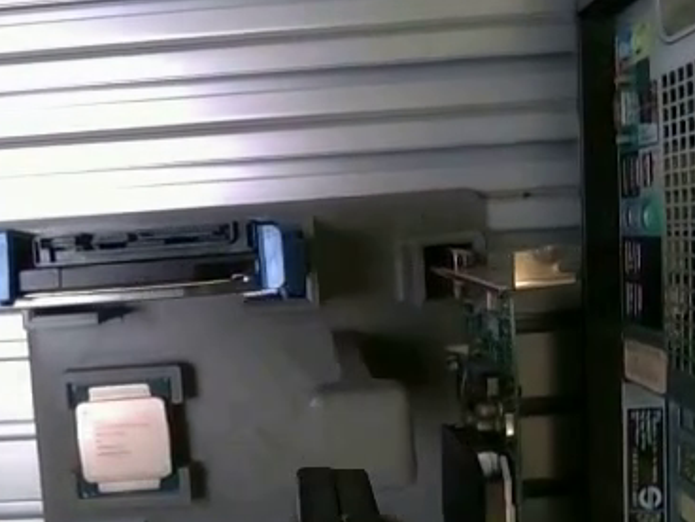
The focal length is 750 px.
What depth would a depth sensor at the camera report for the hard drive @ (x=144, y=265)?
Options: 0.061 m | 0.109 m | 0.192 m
0.192 m
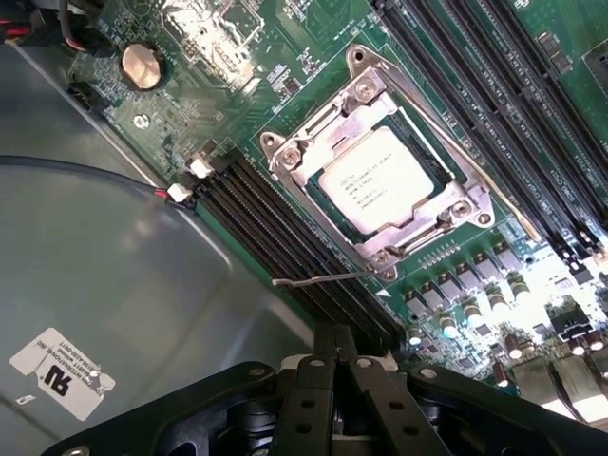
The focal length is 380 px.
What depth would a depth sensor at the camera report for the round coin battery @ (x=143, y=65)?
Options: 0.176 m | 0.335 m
0.176 m
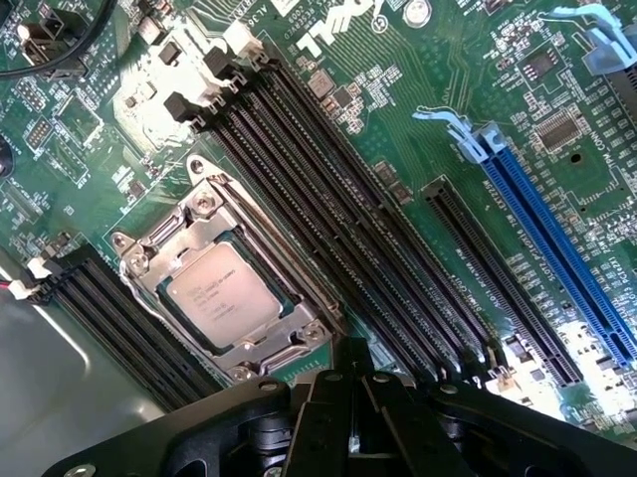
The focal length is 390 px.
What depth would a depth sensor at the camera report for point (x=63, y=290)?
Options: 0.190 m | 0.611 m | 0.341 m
0.190 m
